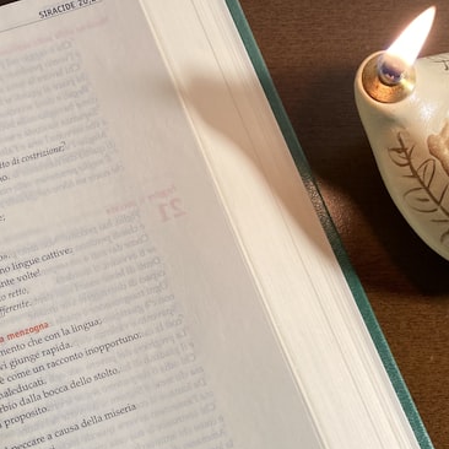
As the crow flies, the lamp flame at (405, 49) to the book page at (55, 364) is thirteen centimetres.
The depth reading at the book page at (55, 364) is thirty-seven centimetres.
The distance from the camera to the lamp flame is thirty-six centimetres.
